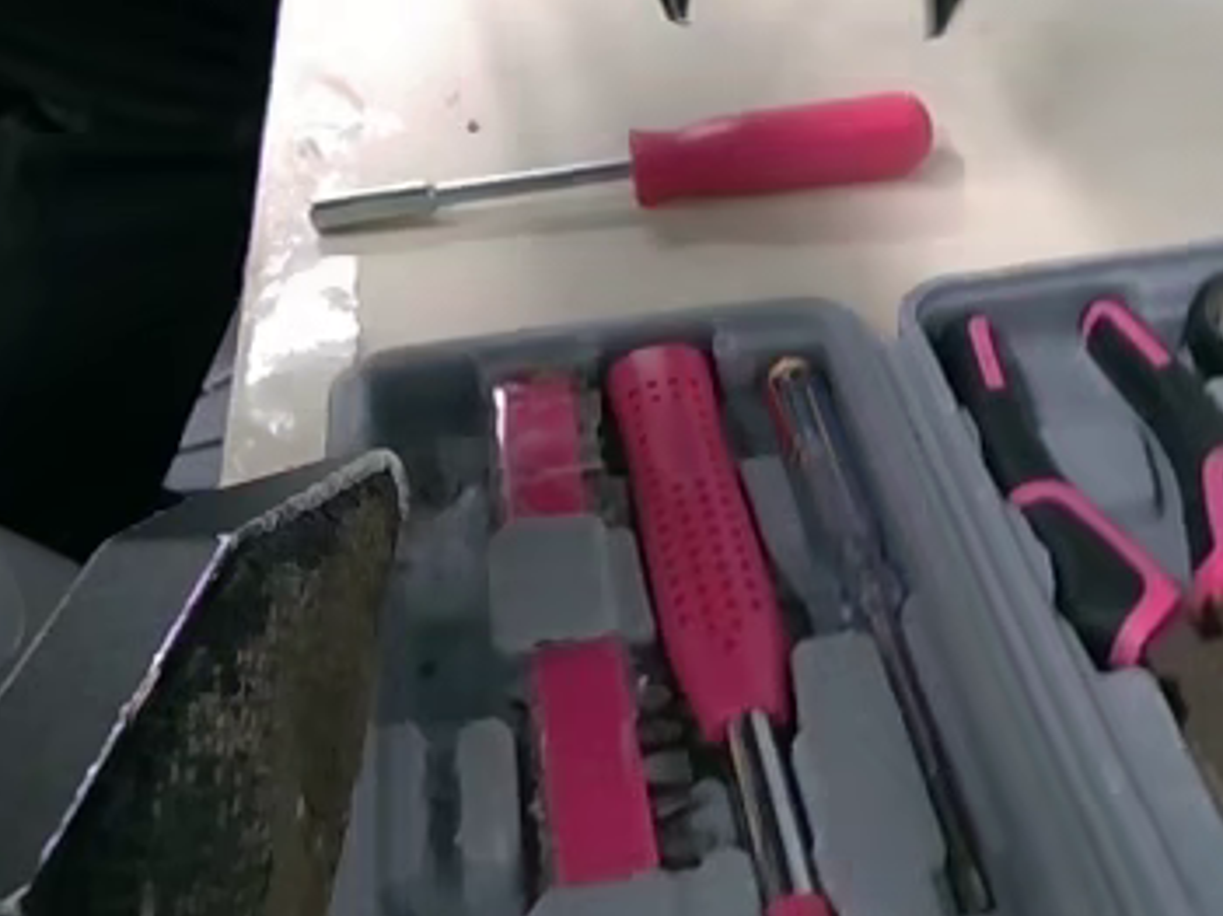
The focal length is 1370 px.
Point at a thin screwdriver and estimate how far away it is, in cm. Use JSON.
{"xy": [854, 141], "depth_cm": 37.9}
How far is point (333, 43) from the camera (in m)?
0.474
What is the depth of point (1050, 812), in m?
0.220
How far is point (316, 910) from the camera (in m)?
0.079
